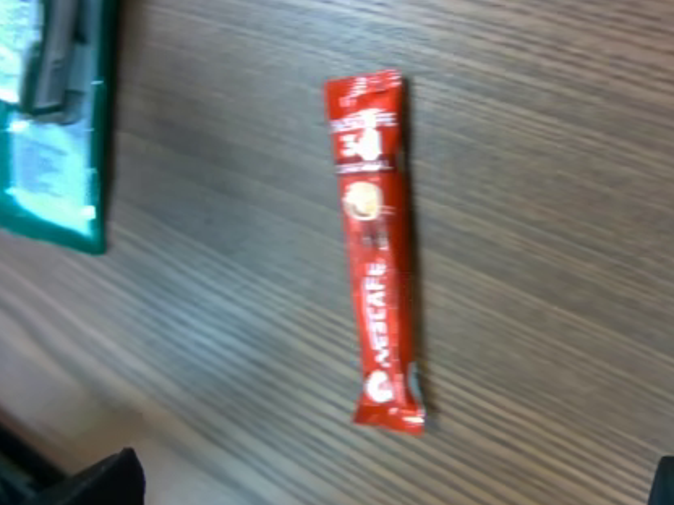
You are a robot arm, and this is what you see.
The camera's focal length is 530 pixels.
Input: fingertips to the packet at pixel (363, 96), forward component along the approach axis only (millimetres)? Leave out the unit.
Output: 150
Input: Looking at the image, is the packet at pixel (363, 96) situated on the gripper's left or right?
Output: left
